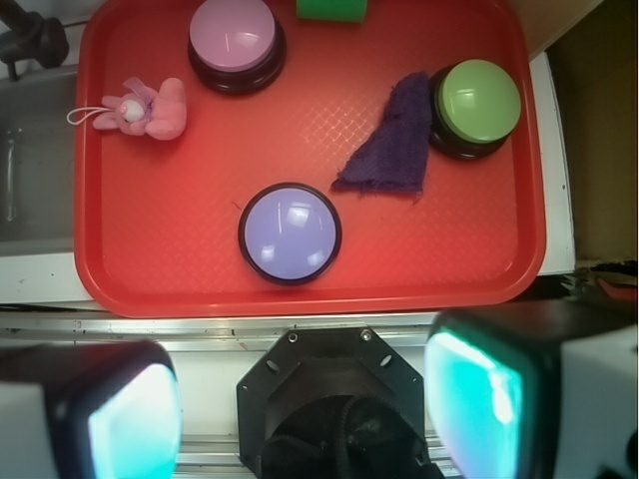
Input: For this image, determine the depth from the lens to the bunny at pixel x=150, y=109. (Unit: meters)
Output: 0.277 meters
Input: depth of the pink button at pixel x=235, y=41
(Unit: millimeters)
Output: 271 millimeters
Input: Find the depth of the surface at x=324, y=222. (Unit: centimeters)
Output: 26.8 centimeters
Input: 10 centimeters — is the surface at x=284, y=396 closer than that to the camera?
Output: Nope
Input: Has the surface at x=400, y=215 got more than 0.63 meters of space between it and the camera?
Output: Nope
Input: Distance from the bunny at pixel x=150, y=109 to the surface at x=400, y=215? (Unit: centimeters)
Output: 23.9 centimeters
